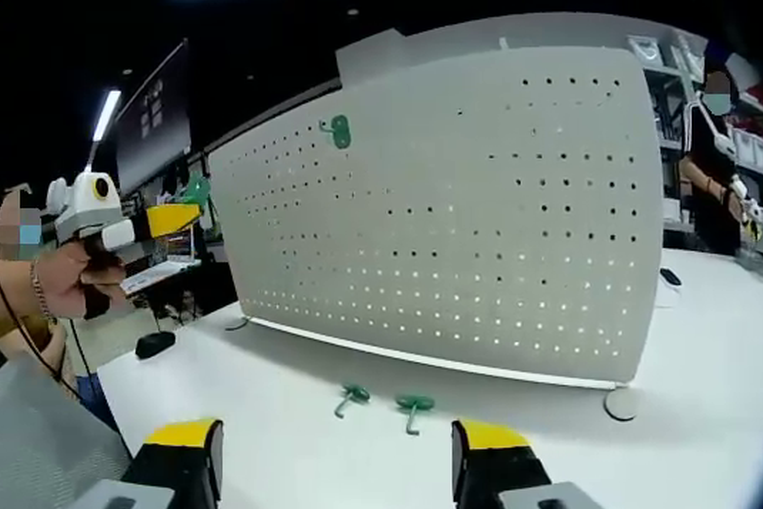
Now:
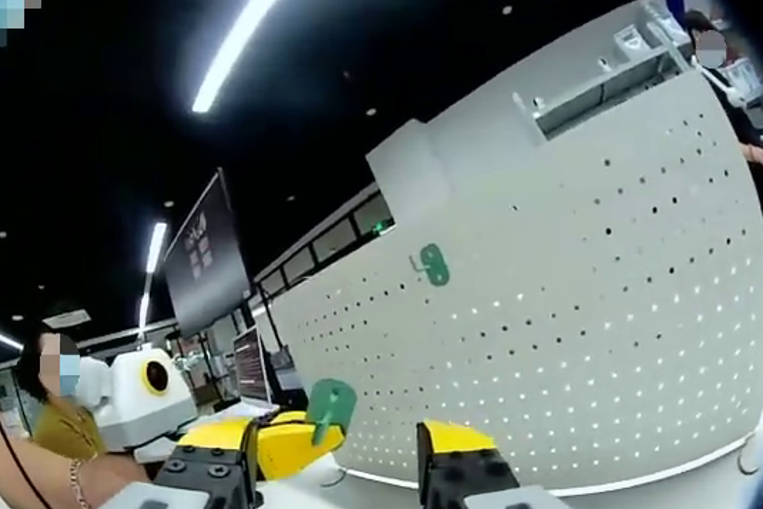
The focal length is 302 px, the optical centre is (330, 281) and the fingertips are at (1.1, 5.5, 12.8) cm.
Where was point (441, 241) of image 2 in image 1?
[351, 115]
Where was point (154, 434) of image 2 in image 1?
[96, 222]
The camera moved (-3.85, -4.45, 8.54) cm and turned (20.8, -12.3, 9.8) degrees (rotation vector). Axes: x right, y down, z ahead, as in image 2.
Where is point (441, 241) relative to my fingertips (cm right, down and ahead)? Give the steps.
Same point in image 1: (351, 115)
Lens distortion: too large to triangulate
Depth by eye ≈ 29.5 cm
Right of the camera ≈ 11.4 cm
Down from the camera ≈ -4.1 cm
From the fingertips = (right, down, depth) − fingertips = (11.4, -4.1, 29.5) − (1.1, 5.5, 12.8) = (10.3, -9.6, 16.7) cm
Would the fingertips close on that exact spot? no
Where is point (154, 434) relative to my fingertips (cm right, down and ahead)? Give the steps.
Same point in image 1: (96, 222)
Lens distortion: too large to triangulate
Depth by eye ≈ 15.9 cm
Right of the camera ≈ -11.9 cm
Down from the camera ≈ 10.3 cm
From the fingertips = (right, down, depth) − fingertips = (-11.9, 10.3, 15.9) − (1.1, 5.5, 12.8) = (-13.0, 4.8, 3.1) cm
Would the fingertips close on that exact spot? no
